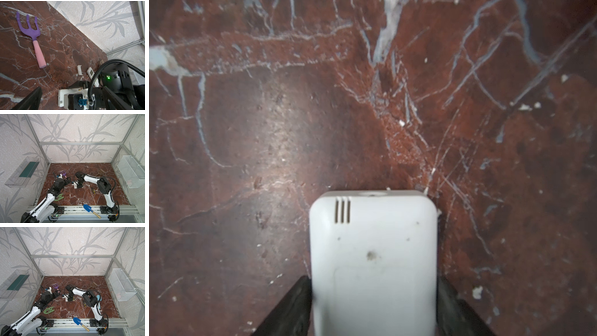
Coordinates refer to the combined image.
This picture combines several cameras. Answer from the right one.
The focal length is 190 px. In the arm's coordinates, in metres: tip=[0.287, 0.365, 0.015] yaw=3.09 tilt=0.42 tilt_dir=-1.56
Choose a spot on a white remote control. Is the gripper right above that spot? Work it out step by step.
White remote control: at (372, 254)
Where the gripper would land: (367, 285)
Error right in the picture: about 0.002 m
Error up in the picture: about 0.020 m
Picture right, in the arm's axes = (cos(yaw), sin(yaw)) = (cos(3.09), sin(3.09)) = (-0.999, 0.052)
Picture up, in the arm's axes = (-sin(yaw), cos(yaw)) = (-0.052, -0.999)
Move = error right * picture right + error up * picture up = 0.002 * (-0.999, 0.052) + 0.020 * (-0.052, -0.999) = (-0.003, -0.020) m
Target = tip + move = (0.287, 0.365) + (-0.003, -0.020) = (0.284, 0.345) m
Length of the move = sqrt((-0.003)^2 + (-0.020)^2) = 0.02022 m
Lined up (within 0.02 m)? 0.02022 >= 0.02, so no
